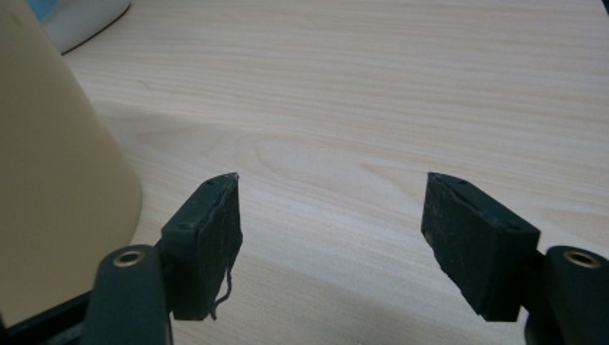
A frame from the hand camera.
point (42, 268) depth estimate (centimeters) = 12.3
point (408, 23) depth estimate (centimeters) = 28.1
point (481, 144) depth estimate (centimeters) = 17.9
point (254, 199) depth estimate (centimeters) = 17.1
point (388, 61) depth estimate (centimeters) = 24.4
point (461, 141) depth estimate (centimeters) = 18.2
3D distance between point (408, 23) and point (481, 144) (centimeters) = 15.6
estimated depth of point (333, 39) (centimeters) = 27.6
